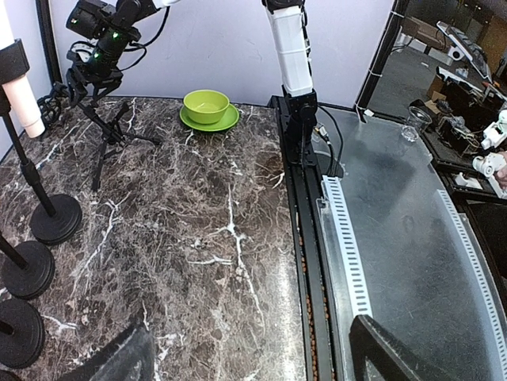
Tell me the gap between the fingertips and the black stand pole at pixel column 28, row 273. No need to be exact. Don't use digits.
Forty-four centimetres
